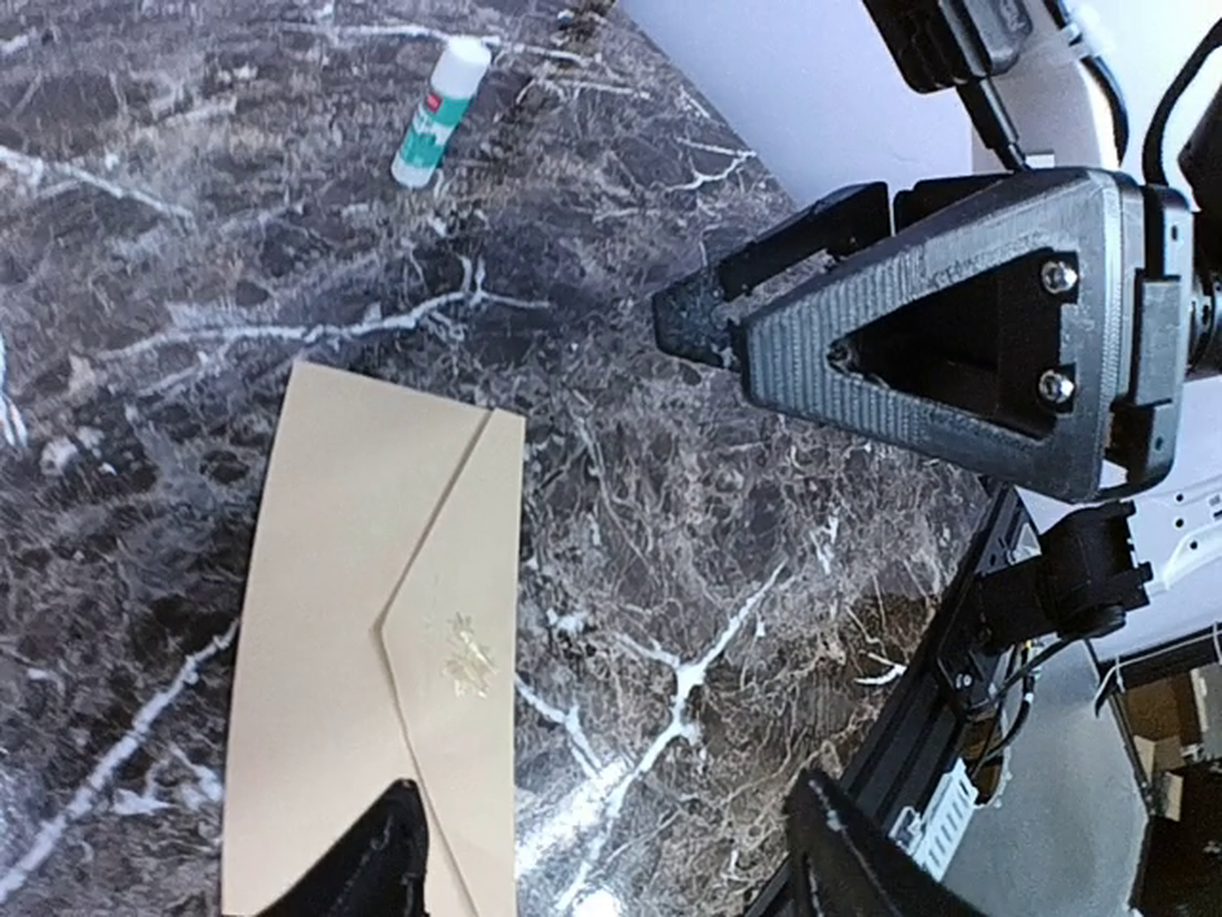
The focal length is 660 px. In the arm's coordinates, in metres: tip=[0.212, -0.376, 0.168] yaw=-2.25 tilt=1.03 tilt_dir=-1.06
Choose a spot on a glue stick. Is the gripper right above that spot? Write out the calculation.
Glue stick: at (440, 111)
Spot straight below the gripper: (382, 790)
Gap right in the picture: about -0.034 m (measured parallel to the ground, though from here the point appears right of the landing spot)
Gap up in the picture: about 0.299 m
Picture right, in the arm's axes = (cos(yaw), sin(yaw)) = (cos(-2.25), sin(-2.25)) = (-0.628, -0.778)
Picture up, in the arm's axes = (-sin(yaw), cos(yaw)) = (0.778, -0.628)
Move = gap right * picture right + gap up * picture up = -0.034 * (-0.628, -0.778) + 0.299 * (0.778, -0.628) = (0.254, -0.161) m
Goal = tip + move = (0.212, -0.376) + (0.254, -0.161) = (0.466, -0.537) m
Length of the move = sqrt(0.254^2 + (-0.161)^2) = 0.301 m
Lined up (within 0.02 m)? 0.301 >= 0.02, so no
